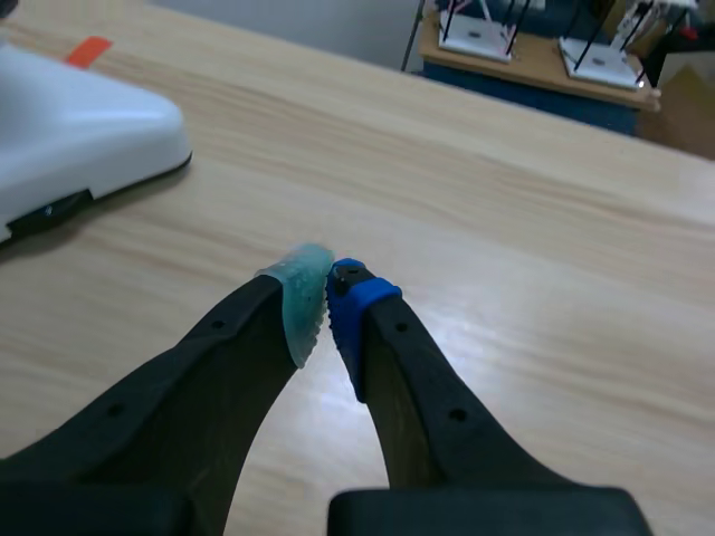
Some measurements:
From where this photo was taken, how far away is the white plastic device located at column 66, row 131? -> Looks like 0.229 m.
